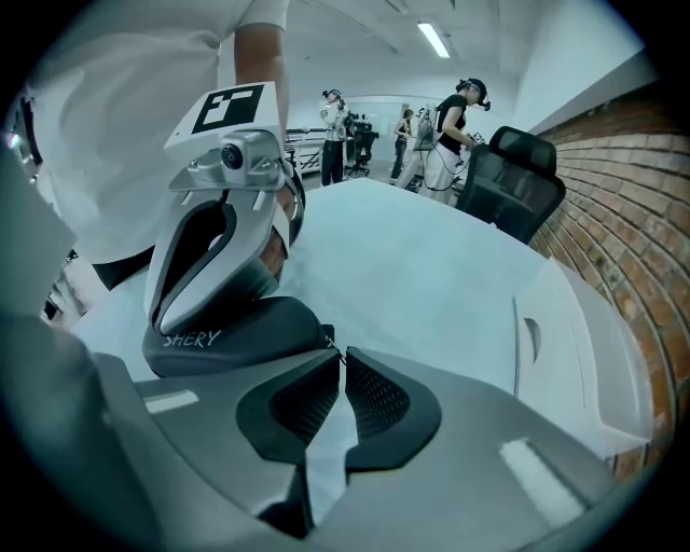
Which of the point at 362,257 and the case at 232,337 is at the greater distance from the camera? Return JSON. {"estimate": "point at 362,257"}
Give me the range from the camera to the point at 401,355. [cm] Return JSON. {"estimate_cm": 13.8}
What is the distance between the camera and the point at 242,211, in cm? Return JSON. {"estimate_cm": 9.5}
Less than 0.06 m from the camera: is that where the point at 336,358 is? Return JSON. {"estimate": false}
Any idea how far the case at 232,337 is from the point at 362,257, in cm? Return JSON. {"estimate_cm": 18.7}
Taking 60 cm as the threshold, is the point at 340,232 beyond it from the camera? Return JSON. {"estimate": false}
